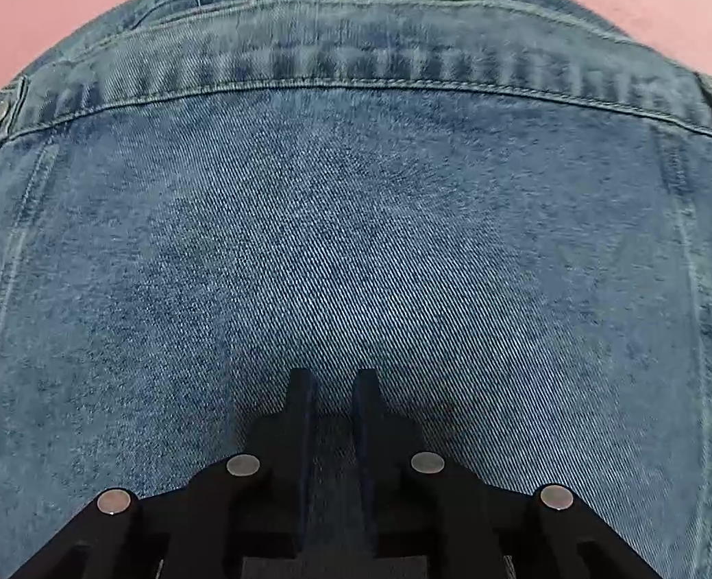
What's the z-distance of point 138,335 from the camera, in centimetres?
It's about 13.1 cm away.
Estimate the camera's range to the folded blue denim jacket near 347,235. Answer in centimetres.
It's 13.3 cm away.
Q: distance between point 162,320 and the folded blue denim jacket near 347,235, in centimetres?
That's roughly 6.9 cm.
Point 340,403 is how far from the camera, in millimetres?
120 mm.
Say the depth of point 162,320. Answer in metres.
Point 162,320 sits about 0.132 m away.
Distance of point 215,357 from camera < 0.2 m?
yes
